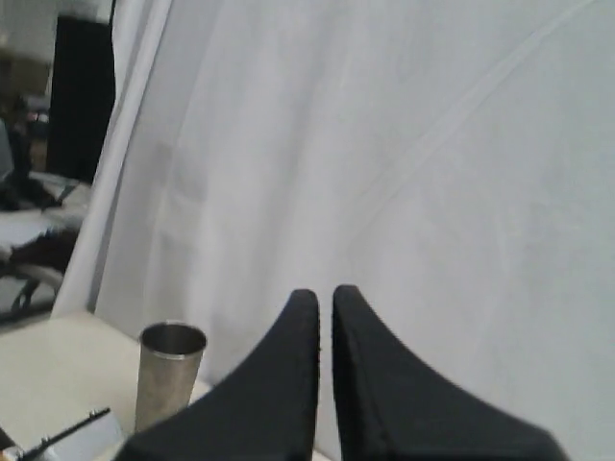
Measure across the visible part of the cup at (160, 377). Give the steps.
True size ≈ 7.5 cm
Edge pixels: (138, 376), (195, 379)
Size in the image = √((195 − 138)² + (379 − 376)²) = 57 px
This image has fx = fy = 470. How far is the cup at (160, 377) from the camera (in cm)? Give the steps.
Distance = focal length × true size ÷ size in the image = 470 × 7.5 ÷ 57 = 61.8 cm
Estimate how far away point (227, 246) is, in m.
0.718
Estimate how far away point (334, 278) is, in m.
0.659
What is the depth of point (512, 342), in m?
0.578
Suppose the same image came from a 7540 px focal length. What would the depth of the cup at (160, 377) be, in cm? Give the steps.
Distance = focal length × true size ÷ size in the image = 7540 × 7.5 ÷ 57 = 992.1 cm
